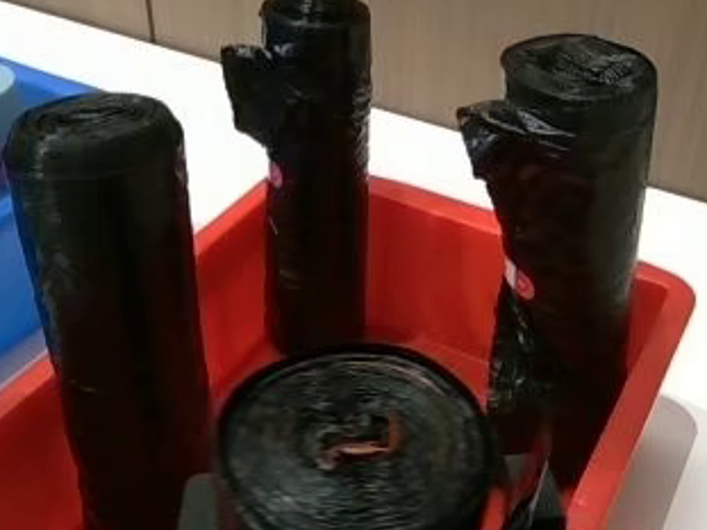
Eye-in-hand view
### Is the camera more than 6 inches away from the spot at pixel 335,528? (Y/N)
N

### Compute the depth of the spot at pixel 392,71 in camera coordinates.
56.3 centimeters

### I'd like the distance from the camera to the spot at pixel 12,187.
22.4 centimeters

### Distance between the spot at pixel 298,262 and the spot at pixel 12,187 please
14.6 centimeters

